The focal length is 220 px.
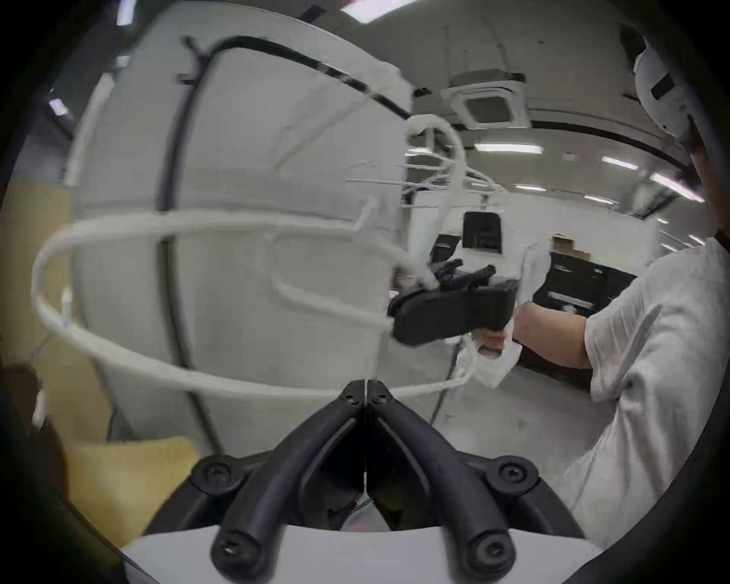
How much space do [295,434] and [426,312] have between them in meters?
0.11

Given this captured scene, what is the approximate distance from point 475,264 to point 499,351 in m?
0.12

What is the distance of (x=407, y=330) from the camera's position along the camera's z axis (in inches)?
5.47

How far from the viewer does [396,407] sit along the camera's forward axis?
7.8 centimetres

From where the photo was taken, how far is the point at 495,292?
0.449ft

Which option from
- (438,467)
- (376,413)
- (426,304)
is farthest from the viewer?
(426,304)

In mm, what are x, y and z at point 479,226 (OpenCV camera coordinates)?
(100, -59, 167)

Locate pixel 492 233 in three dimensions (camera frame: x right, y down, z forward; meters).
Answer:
(0.107, -0.050, 0.158)

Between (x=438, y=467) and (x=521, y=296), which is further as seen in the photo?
(x=521, y=296)

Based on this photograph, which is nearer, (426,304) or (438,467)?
(438,467)

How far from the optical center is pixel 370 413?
0.273ft

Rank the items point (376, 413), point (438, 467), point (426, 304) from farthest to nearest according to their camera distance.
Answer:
point (426, 304) → point (376, 413) → point (438, 467)

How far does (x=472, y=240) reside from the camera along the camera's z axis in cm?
17.6

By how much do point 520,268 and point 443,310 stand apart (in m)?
0.10

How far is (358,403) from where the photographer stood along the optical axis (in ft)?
0.28

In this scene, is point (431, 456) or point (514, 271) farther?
point (514, 271)

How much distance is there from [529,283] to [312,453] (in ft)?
0.73

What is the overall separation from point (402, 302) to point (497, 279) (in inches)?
3.44

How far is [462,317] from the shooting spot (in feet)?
0.49

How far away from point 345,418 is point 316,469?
2.5 centimetres

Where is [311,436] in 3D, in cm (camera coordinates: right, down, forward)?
(-1.9, 5.0, 6.3)

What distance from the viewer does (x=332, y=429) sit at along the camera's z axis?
0.07 metres

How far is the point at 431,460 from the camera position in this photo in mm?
52
